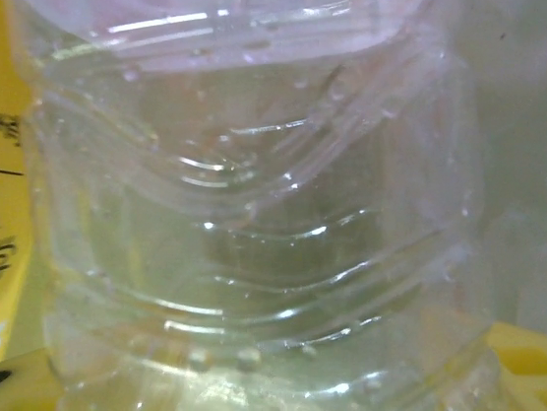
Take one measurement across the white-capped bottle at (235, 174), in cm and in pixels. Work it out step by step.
Actual size ≈ 12.8 cm
Opposite edges: (29, 174), (481, 174)
Size in pixels = 481 - 29 = 452 px
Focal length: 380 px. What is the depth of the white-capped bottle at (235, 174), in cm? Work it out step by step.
Distance from the camera = focal length · actual size / size in pixels = 380 · 12.8 / 452 = 10.8 cm
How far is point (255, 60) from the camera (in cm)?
10.3
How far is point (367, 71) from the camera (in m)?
0.100
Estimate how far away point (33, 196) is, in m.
0.114
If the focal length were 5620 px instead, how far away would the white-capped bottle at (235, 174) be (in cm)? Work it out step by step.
Distance from the camera = focal length · actual size / size in pixels = 5620 · 12.8 / 452 = 159.2 cm
